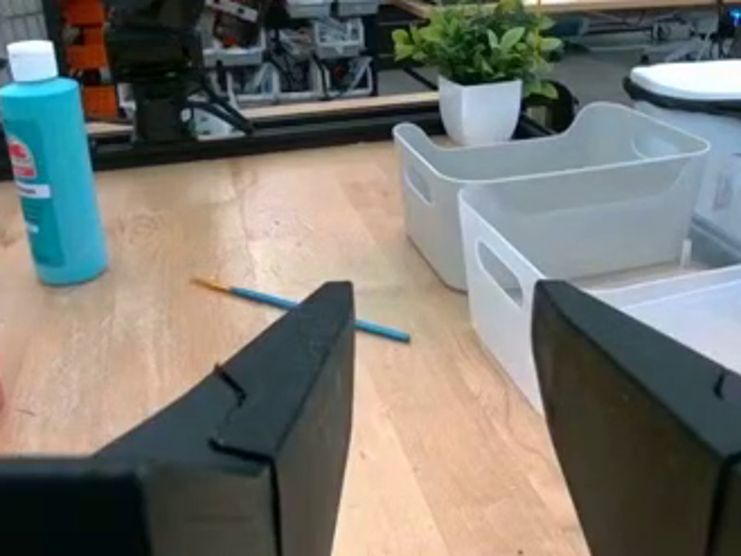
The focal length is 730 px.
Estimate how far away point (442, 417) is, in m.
0.363
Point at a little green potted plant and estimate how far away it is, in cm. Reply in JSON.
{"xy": [485, 43], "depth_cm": 71.9}
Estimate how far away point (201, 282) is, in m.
0.501
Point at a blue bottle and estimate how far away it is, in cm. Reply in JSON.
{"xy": [39, 102], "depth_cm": 45.2}
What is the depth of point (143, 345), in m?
0.430
